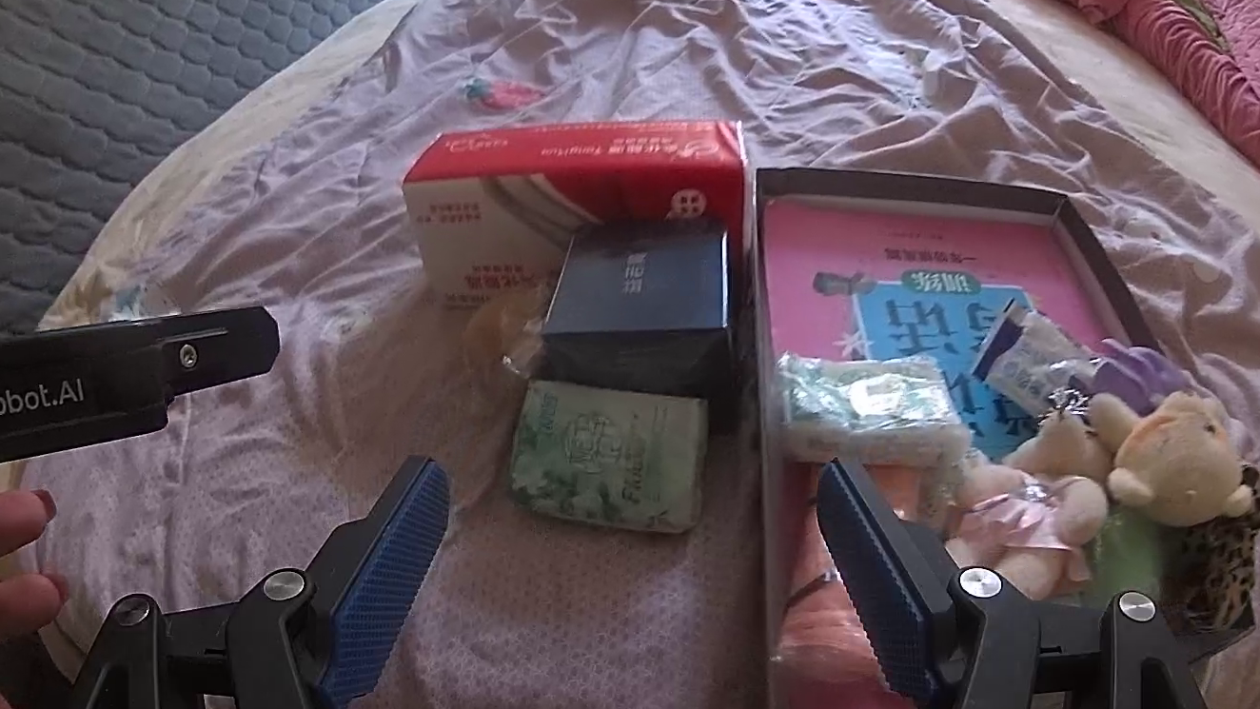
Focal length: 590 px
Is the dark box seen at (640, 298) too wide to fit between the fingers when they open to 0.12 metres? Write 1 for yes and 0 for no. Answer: 0
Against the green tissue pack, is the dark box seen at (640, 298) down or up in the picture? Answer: Up.
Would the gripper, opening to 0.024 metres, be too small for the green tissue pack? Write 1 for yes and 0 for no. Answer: 1
